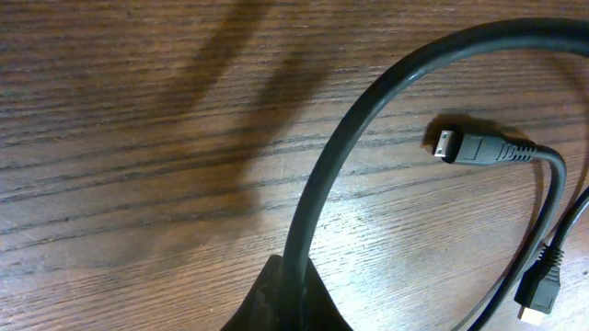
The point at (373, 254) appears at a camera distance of 13.6 centimetres.
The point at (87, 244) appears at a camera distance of 8.7 centimetres.
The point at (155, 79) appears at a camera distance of 7.6 centimetres.
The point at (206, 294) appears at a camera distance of 11.0 centimetres.
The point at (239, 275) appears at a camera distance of 11.2 centimetres.
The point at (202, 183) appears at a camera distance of 9.2 centimetres.
